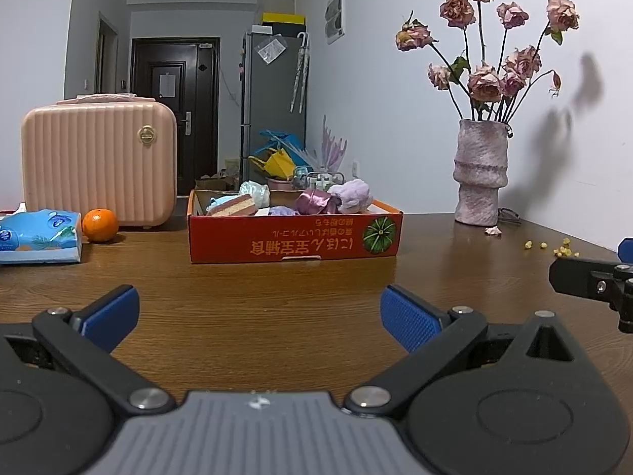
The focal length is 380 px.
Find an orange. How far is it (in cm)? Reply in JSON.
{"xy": [100, 224], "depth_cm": 58.4}
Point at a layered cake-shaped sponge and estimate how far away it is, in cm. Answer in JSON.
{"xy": [231, 206], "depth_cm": 56.5}
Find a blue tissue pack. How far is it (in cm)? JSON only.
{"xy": [36, 236], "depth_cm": 46.1}
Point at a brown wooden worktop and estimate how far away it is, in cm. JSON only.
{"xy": [263, 277], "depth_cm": 48.4}
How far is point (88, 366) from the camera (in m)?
0.068
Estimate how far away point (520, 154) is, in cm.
84.5
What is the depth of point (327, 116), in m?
2.629
